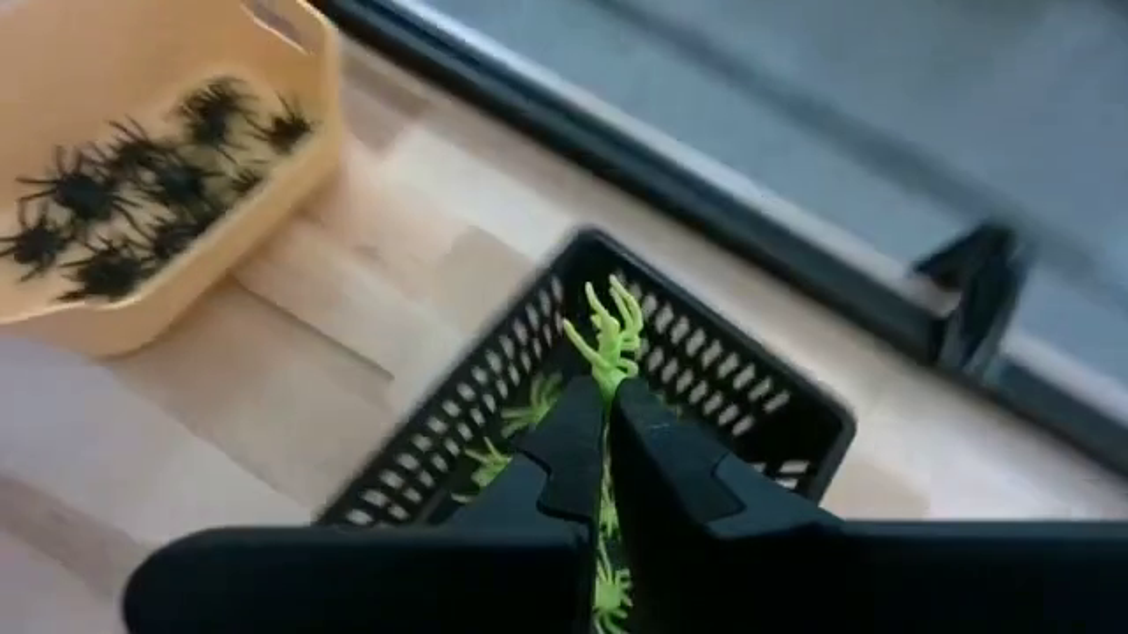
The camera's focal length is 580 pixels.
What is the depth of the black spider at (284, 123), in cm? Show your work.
Real size: about 2.1 cm
Endpoints: (267, 142), (300, 108)
Size in the image = sqrt((300 - 267)^2 + (142 - 108)^2) = 47 px
Distance = focal length * real size / size in the image = 580 * 2.1 / 47 = 25.9 cm
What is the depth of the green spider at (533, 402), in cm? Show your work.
Real size: about 3.2 cm
Endpoints: (502, 434), (559, 377)
Size in the image = sqrt((559 - 502)^2 + (434 - 377)^2) = 81 px
Distance = focal length * real size / size in the image = 580 * 3.2 / 81 = 22.9 cm
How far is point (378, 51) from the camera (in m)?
0.285
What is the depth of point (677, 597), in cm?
6.8
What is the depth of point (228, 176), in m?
0.242
